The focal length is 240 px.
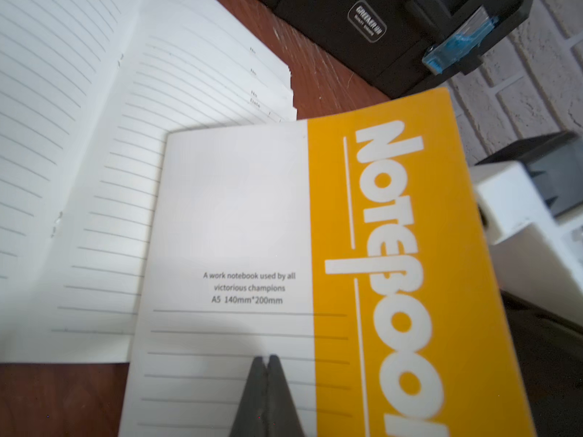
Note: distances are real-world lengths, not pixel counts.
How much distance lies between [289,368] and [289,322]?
0.016 metres

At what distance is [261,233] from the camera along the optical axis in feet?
0.370

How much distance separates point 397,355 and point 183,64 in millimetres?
204

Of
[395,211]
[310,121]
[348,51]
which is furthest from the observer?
[348,51]

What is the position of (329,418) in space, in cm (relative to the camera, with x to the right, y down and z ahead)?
(1.3, 6.5, 8.5)

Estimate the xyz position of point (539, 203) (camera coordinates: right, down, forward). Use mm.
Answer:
(101, -6, 112)

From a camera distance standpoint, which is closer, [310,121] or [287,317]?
[287,317]

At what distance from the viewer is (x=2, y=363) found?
78mm

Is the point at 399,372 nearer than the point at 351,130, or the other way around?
the point at 399,372

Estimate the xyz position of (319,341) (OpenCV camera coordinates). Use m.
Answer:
(0.010, 0.044, 0.093)

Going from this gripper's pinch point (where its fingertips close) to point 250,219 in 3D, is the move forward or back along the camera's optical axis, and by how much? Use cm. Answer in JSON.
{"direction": "forward", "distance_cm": 2.2}

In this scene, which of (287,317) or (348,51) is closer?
(287,317)

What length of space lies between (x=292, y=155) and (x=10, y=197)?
123 mm

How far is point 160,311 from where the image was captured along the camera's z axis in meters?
0.103

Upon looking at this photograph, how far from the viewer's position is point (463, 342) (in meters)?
0.082

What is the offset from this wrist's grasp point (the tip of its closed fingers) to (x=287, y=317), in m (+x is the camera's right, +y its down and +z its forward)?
(0.008, -0.015, 0.005)

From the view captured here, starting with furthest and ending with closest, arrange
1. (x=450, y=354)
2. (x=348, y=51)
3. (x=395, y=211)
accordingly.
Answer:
(x=348, y=51) > (x=395, y=211) > (x=450, y=354)

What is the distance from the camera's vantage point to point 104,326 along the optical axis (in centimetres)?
9.9

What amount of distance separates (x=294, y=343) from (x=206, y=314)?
0.039m

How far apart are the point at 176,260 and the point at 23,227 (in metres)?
0.062

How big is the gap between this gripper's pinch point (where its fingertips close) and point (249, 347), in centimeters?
0.9

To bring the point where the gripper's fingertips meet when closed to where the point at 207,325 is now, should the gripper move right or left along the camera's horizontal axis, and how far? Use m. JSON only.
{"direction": "left", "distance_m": 0.026}

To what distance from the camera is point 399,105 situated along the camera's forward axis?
0.386 ft

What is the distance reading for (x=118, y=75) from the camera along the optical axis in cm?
13.9

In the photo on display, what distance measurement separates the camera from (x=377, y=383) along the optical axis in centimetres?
8.3

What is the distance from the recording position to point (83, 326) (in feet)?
0.311

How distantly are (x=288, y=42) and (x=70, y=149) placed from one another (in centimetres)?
25.8
